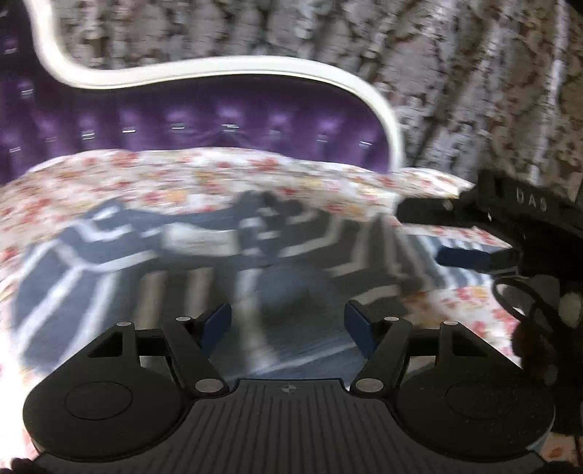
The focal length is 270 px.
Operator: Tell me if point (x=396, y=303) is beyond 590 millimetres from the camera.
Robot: No.
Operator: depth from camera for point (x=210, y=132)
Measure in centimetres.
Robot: 43.7
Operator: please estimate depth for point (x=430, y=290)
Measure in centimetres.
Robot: 26.4
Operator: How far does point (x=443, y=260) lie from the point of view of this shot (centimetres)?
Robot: 21.3
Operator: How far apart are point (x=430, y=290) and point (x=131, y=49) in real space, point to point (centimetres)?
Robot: 62.8
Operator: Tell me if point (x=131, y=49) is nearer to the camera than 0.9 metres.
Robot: Yes.
